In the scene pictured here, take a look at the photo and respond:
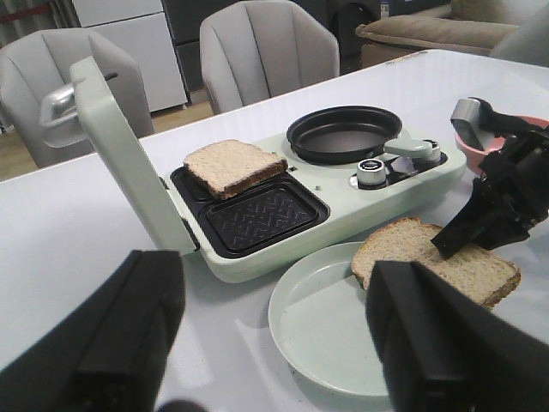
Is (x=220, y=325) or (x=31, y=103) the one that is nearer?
(x=220, y=325)

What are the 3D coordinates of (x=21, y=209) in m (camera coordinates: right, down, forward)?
(-0.423, 0.038, 0.709)

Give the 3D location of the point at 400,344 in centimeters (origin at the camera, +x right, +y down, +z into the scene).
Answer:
(2.5, 3.2, 8.6)

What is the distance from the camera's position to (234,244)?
44.8 cm

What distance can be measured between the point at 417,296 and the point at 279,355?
0.324 metres

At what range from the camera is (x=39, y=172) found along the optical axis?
831 millimetres

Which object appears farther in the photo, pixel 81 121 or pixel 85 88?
pixel 85 88

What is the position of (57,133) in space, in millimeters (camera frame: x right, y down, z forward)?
(-179, -44, 350)

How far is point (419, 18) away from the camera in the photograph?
1751mm

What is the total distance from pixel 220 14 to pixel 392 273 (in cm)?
143.8

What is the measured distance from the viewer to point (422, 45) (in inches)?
65.35

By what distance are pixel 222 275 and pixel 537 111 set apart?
0.639 m

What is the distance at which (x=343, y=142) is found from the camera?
0.622 m

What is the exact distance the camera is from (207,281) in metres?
0.484

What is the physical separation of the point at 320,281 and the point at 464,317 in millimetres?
377

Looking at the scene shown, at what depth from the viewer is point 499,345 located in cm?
7.1

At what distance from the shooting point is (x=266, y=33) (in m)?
1.437

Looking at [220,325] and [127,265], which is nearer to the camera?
[127,265]

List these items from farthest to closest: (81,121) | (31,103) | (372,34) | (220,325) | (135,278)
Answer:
1. (372,34)
2. (31,103)
3. (220,325)
4. (81,121)
5. (135,278)

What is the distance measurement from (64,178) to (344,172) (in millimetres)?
546

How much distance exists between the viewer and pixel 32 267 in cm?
56.6

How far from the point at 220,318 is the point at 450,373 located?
0.386 m

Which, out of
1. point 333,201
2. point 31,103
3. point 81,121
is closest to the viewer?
point 81,121
